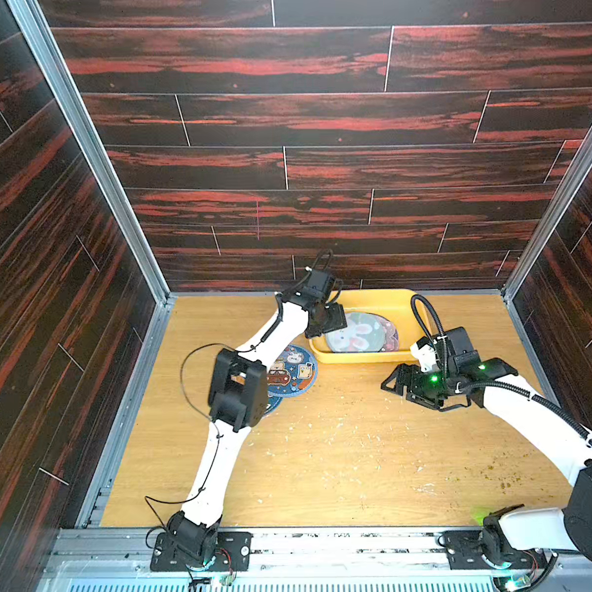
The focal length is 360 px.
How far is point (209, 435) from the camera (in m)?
0.641
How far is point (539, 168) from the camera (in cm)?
91.5
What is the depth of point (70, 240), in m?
0.815
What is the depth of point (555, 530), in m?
0.525
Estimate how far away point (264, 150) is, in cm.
87.5
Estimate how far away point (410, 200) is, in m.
0.960
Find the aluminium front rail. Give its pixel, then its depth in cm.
(74, 561), 74.0 cm
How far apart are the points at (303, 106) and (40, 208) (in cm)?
58.1
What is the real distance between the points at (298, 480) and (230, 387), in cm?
33.8
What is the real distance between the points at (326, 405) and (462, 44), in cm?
84.6
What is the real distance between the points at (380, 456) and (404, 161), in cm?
72.5
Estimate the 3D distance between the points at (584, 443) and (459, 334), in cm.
26.3
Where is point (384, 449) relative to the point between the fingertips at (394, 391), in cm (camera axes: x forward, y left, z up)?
4.4, 1.7, -14.9
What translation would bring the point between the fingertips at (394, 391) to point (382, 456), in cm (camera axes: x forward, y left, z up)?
3.6, 2.2, -16.2
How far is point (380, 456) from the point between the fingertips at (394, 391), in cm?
16.8
